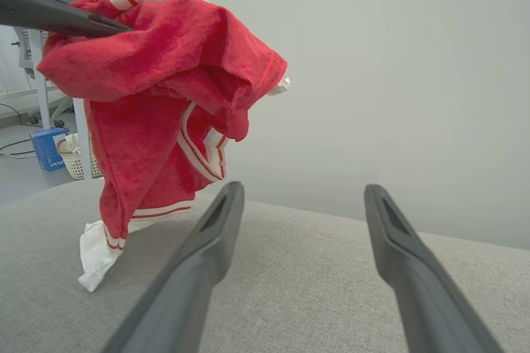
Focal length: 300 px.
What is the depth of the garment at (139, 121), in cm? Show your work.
True size ~ 16.4 cm
Edge pixels: (65, 34), (199, 190)
Apparent size = sqrt((199 - 65)**2 + (190 - 34)**2) = 206 px
Distance from the camera = focal length * true size / apparent size = 300 * 16.4 / 206 = 23.9 cm
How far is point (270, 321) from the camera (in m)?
0.253
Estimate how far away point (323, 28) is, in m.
0.534
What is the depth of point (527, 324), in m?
0.246
